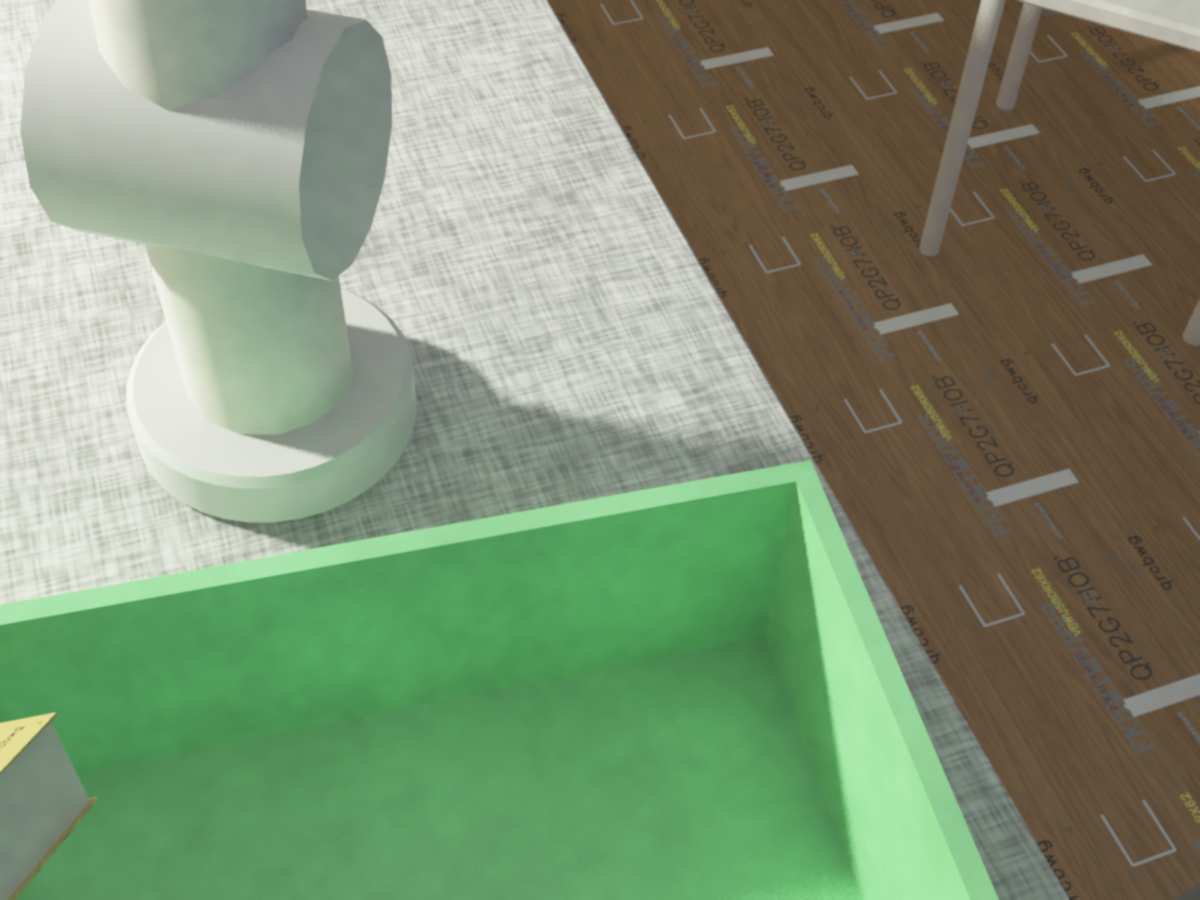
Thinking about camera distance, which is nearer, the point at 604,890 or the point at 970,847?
the point at 970,847

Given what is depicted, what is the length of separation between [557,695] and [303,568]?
153 mm

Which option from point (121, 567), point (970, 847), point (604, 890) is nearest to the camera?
point (970, 847)

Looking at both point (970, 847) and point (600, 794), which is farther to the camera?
point (600, 794)

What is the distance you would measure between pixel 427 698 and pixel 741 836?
152 mm

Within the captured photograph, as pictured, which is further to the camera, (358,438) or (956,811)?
(358,438)

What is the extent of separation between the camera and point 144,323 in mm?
832

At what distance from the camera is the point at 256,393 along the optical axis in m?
0.714

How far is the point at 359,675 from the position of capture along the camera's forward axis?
0.649 m

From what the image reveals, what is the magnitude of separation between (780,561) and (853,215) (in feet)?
5.344

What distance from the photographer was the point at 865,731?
58.4 centimetres

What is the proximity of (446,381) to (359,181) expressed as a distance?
6.82 inches

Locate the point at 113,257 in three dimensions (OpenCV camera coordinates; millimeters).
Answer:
(-279, -110, 865)

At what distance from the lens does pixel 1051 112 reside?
93.76 inches

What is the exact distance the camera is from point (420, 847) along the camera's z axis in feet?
2.087

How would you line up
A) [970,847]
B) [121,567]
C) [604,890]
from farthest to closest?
[121,567], [604,890], [970,847]

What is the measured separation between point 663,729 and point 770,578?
83 millimetres

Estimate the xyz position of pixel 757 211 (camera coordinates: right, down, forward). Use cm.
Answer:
(23.1, -35.0, 221.5)

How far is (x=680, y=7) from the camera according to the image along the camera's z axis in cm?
254.1

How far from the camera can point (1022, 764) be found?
1645 millimetres

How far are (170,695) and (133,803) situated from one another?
57 millimetres

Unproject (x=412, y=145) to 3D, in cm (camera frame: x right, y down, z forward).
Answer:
(-11.6, -18.9, 93.5)

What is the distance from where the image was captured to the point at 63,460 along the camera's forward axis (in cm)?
76.9
